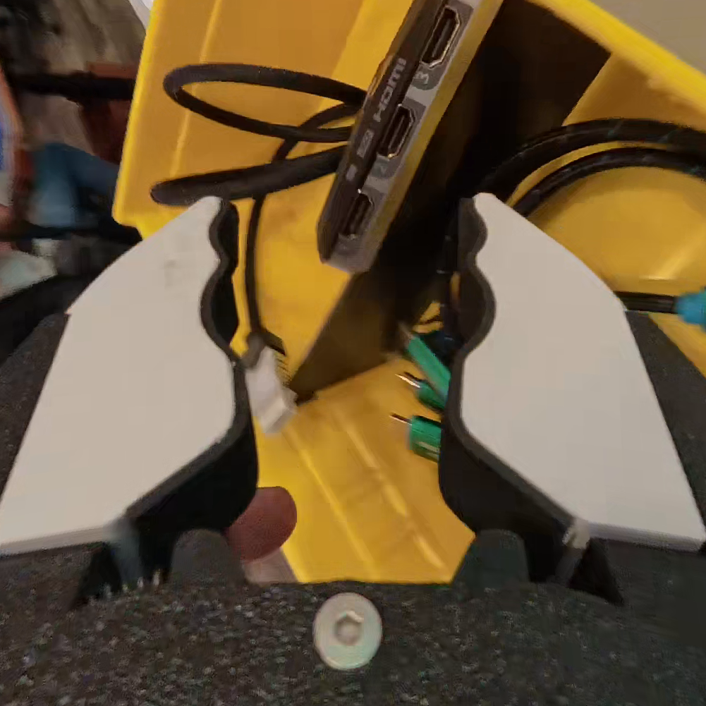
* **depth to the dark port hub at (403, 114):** 14.1 cm
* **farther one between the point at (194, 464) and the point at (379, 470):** the point at (379, 470)
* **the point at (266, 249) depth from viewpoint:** 34.0 cm
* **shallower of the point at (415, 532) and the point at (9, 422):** the point at (9, 422)
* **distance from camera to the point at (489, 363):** 8.4 cm
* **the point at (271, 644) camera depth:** 5.5 cm
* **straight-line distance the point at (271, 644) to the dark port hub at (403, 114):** 12.5 cm
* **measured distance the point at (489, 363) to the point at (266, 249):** 27.5 cm
